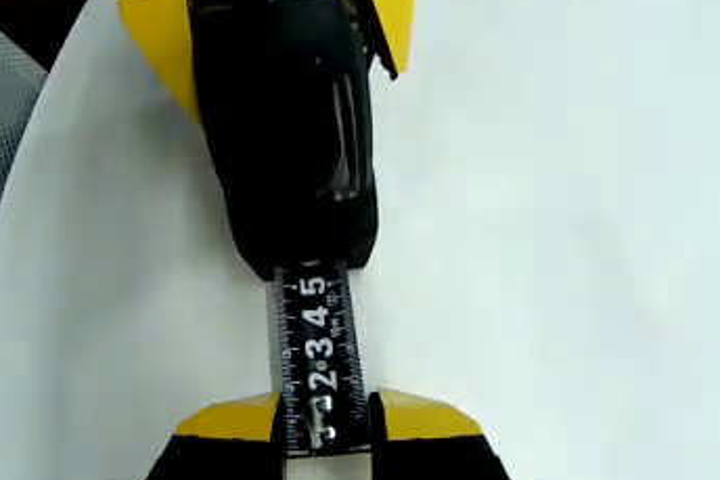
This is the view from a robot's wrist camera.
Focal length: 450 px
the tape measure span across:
23 mm
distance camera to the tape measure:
115 mm
